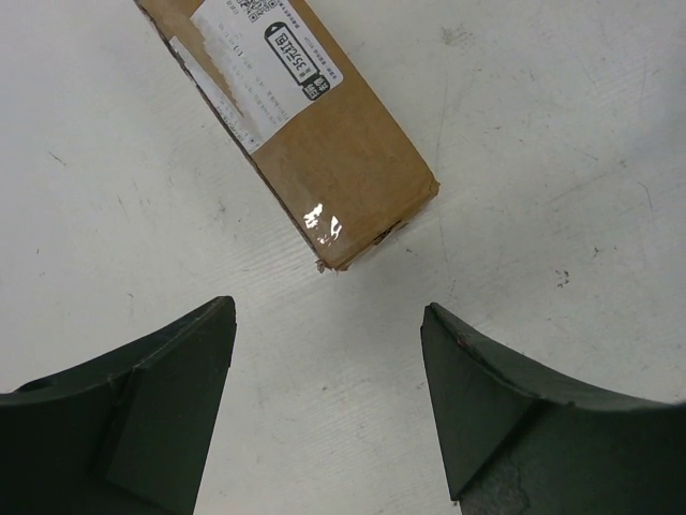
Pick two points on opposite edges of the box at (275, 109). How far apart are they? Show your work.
Actual span ≈ 7.1 cm
Opposite edges: (233, 139), (348, 59)
Span in the image = √((348 − 233)² + (139 − 59)²) = 140 px
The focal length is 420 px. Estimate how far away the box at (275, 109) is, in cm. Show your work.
Depth = focal length × actual span / span in the image = 420 × 7.1 / 140 = 21.3 cm
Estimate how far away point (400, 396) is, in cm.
28.0
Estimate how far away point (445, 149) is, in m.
0.27
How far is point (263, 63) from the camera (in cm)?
21.1
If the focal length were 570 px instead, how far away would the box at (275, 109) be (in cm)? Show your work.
Depth = focal length × actual span / span in the image = 570 × 7.1 / 140 = 28.9 cm
